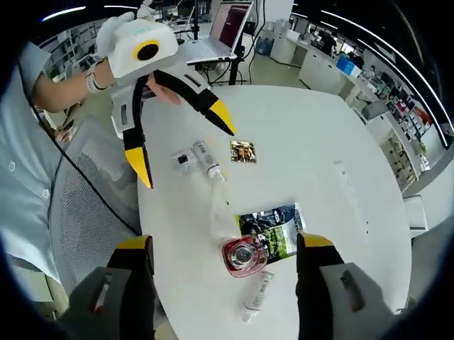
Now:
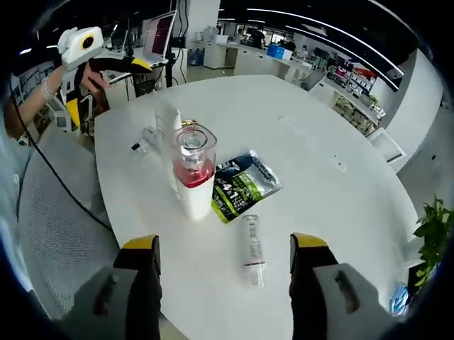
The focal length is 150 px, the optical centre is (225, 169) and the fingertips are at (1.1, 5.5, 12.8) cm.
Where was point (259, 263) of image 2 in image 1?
[255, 310]
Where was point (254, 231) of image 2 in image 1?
[264, 287]
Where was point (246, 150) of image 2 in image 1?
[292, 201]
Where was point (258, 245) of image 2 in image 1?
[262, 298]
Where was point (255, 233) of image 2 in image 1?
[265, 288]
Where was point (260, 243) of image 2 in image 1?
[264, 296]
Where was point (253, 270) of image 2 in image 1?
[248, 312]
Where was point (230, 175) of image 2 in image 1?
[267, 226]
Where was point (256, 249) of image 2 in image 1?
[259, 300]
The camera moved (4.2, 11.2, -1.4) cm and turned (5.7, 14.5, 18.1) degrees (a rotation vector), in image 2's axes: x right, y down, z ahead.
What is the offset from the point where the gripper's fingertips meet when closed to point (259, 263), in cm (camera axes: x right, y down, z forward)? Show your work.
Match in image 1: (255, 310)
Lens distortion: too large to triangulate
Depth ~ 18.1 cm
Right of the camera ~ 4.9 cm
Down from the camera ~ 13.6 cm
Offset = (right, down, depth) - fingertips = (4.9, 13.6, 18.1) - (1.1, 5.5, 12.8) = (3.8, 8.1, 5.3) cm
Would the fingertips close on that exact spot? no
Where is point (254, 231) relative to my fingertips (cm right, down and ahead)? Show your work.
Match in image 1: (264, 287)
Lens distortion: too large to triangulate
Depth ~ 21.2 cm
Right of the camera ~ 4.4 cm
Down from the camera ~ 9.4 cm
Offset = (right, down, depth) - fingertips = (4.4, 9.4, 21.2) - (1.1, 5.5, 12.8) = (3.3, 3.9, 8.4) cm
Would the fingertips close on that exact spot? no
